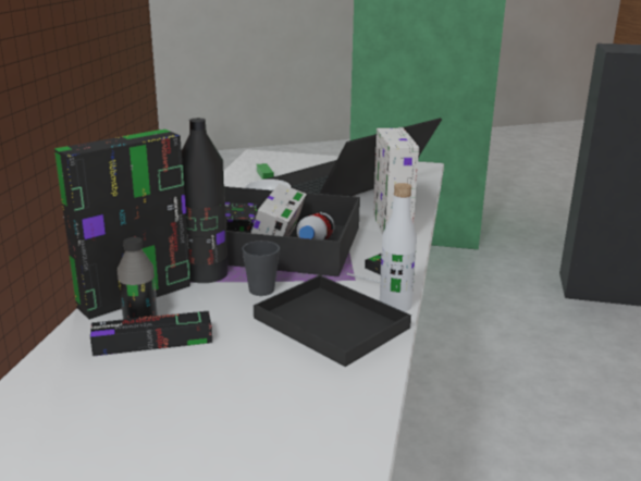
Q: How far back from the lens is the bottle seen at (316,226)?
A: 1.46 m
Q: How far back from the lens is the cup seen at (261,267)?
A: 1.31 m
Q: How far back from the lens is the point at (1,88)?
A: 1.48 m
Q: How far back from the lens is the point at (362,374)?
A: 1.12 m
Q: How far back from the lens is the point at (587,284)?
A: 2.61 m
Q: How far back from the lens is the point at (52,52)?
A: 1.65 m
Q: Estimate how far from the lens the point at (114,352) is.
A: 1.16 m
Q: what is distance of the point at (84,196) to the camera
A: 1.18 m
